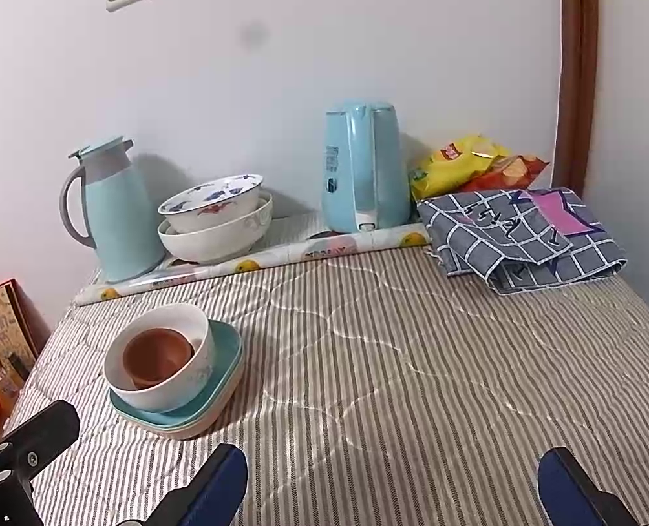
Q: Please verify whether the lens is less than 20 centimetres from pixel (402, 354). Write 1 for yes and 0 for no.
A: 0
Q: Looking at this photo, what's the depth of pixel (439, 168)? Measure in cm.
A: ~64.2 centimetres.
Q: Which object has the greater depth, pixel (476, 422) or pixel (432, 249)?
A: Pixel (432, 249).
